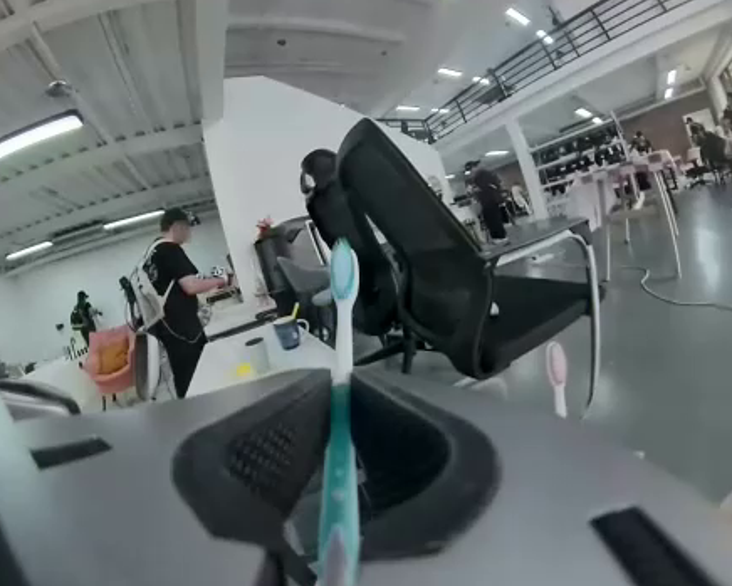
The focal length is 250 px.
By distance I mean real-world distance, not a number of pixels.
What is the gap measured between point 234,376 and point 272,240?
147.1 centimetres

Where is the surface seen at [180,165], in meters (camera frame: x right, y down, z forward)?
(-2.786, -1.822, 2.878)

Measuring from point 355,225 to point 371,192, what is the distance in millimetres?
319

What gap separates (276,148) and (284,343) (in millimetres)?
2797

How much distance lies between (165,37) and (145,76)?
0.462 metres

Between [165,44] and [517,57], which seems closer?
[165,44]

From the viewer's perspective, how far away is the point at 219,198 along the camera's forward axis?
2069 mm

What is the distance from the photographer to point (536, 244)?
481 millimetres

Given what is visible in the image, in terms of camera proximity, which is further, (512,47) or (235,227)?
(512,47)

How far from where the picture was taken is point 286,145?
8.979 feet

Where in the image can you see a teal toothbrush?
(334, 454)

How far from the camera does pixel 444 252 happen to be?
22.65 inches

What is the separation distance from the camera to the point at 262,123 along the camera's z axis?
2535 millimetres

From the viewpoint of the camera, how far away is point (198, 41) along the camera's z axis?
0.936 m

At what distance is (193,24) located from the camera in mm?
818

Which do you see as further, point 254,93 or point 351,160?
point 254,93

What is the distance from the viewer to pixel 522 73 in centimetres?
354.9

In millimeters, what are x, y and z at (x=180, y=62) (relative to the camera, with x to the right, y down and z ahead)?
(-1523, -1837, 1212)
